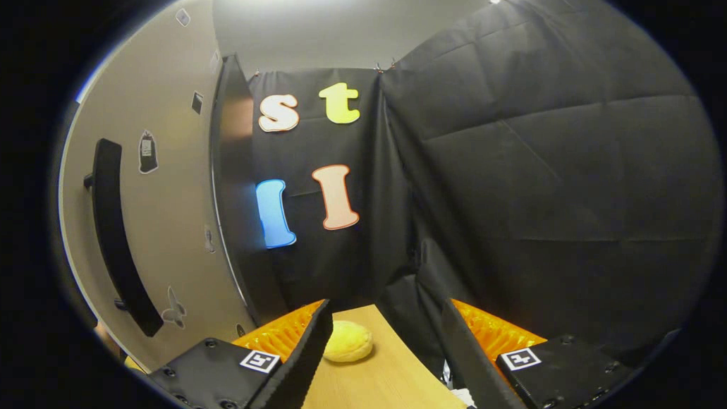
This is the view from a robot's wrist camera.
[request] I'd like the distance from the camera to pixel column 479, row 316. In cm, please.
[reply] about 10.2cm
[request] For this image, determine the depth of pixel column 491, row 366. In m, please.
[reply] about 0.056m
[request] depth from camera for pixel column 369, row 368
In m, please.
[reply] about 0.397m
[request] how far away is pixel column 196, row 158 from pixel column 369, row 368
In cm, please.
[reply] about 58.3cm
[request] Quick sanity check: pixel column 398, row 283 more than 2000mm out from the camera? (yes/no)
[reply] no
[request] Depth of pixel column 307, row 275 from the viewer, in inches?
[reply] about 30.8in
